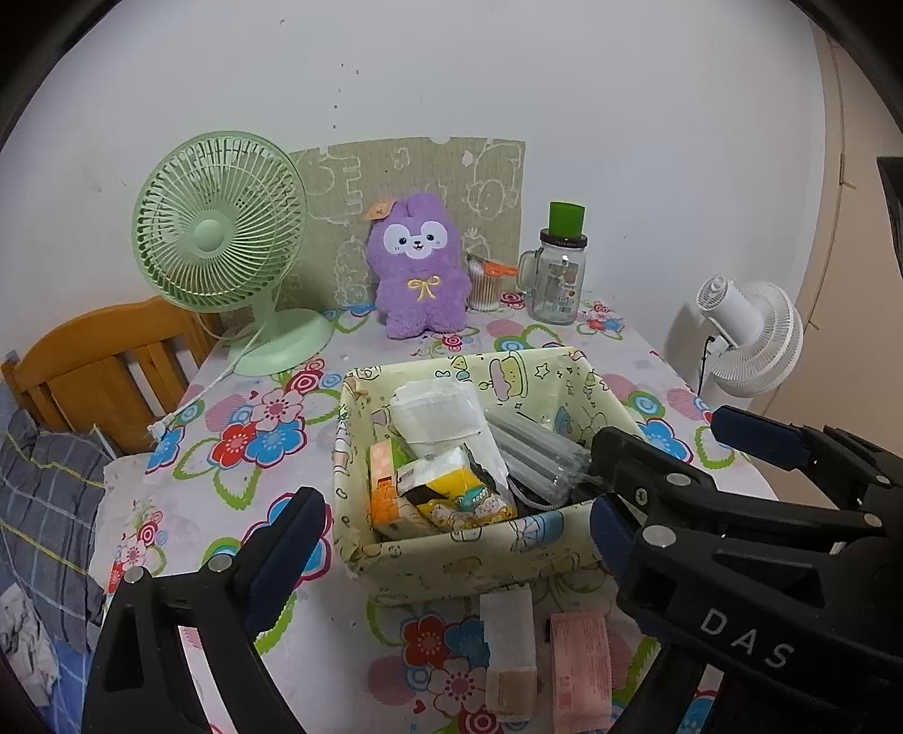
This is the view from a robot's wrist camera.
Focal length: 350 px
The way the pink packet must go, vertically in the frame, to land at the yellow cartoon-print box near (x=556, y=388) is up.
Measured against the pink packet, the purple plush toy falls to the left in the image.
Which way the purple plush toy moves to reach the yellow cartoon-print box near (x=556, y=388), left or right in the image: right.
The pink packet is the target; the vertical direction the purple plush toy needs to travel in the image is down.
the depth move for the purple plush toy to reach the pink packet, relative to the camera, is closer
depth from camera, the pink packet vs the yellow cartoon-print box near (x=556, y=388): closer
